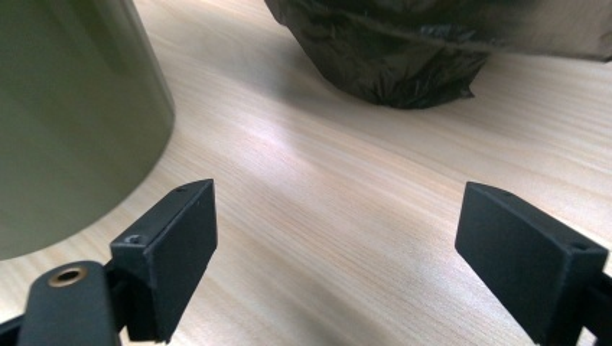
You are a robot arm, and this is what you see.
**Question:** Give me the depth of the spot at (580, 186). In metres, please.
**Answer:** 0.166

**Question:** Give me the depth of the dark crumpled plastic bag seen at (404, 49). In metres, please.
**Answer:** 0.167

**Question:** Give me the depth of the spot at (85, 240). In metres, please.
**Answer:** 0.165

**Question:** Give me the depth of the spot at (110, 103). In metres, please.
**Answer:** 0.145

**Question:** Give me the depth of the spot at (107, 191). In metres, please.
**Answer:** 0.165

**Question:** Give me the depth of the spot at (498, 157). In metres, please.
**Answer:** 0.179

